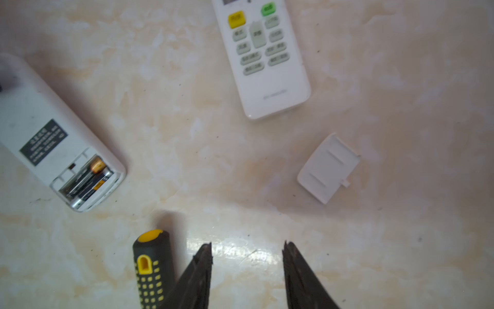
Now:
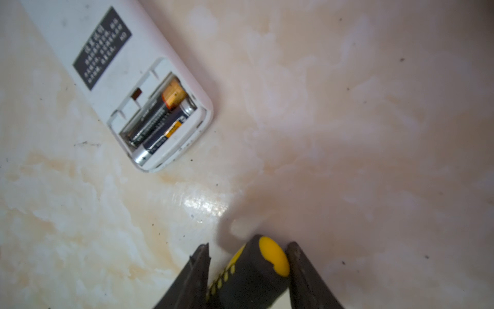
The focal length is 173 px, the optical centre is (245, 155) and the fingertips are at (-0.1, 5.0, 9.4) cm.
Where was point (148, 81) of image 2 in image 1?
[80, 159]
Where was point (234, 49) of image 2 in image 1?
[136, 135]
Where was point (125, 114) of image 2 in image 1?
[63, 178]
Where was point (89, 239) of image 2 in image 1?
[40, 273]
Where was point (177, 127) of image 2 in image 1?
[101, 184]
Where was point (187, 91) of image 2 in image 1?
[107, 164]
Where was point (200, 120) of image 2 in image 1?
[116, 178]
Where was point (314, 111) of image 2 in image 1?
[182, 165]
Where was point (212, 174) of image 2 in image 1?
[129, 208]
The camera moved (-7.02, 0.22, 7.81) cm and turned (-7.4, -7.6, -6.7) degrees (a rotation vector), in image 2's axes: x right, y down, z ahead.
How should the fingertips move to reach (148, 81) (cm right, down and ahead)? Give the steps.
Same point in image 1: (80, 159)
Lens distortion: small, but non-square pixels can throw off triangulation
Depth by eye ~ 8.6 cm
Right of the camera ~ -4.8 cm
Down from the camera ~ -3.5 cm
From the fingertips = (right, down, depth) - fingertips = (-4.8, -3.5, 8.6) - (-0.1, 5.0, 9.4) = (-4.7, -8.5, -0.8) cm
Would closing now pinch that exact spot? no
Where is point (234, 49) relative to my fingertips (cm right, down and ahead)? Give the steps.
Same point in image 1: (136, 135)
Lens distortion: small
With the camera's turn undone = (136, 135) rotated by (7.4, 7.6, 6.7) degrees = (167, 103)
Parallax in x = 167 - 234 = -67 px
Pixels from centre = 167 - 245 = -78 px
Depth = (focal length * move right - pixels from centre * move ahead) / parallax = (173 * (-7.02) - (-78) * 7.81) / (-67) = (-1214.46 - (-609.18)) / (-67) = -605.28 / (-67) = 9.0 cm
Right of the camera ~ -0.6 cm
Down from the camera ~ -5.1 cm
From the fingertips = (right, down, depth) - fingertips = (-0.6, -5.1, 9.0) - (-0.1, 5.0, 9.4) = (-0.5, -10.1, -0.4) cm
Would closing now pinch that exact spot? no
